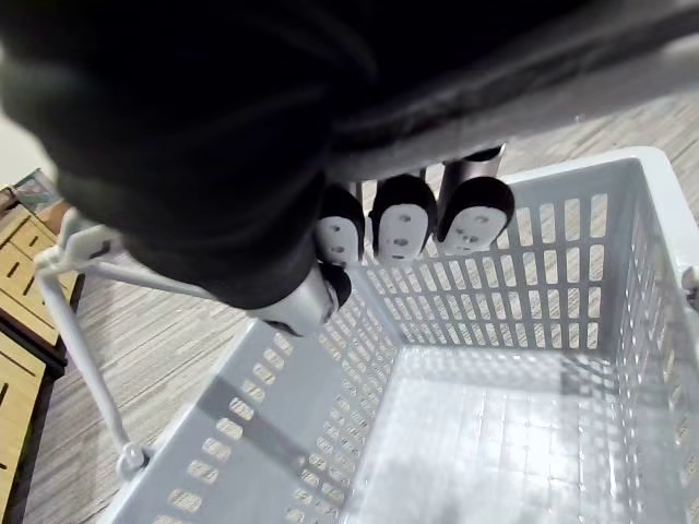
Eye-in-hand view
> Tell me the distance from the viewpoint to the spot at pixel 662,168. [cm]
16.8 cm or so.
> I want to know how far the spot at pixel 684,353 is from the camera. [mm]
Approximately 116 mm.
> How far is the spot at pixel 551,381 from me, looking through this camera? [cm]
Around 30.3 cm.
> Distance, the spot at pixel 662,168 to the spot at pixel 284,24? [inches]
About 8.5 in, straight-line.
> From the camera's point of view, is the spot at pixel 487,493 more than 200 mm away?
yes
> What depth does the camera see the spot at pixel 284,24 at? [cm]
It's about 4.5 cm away.
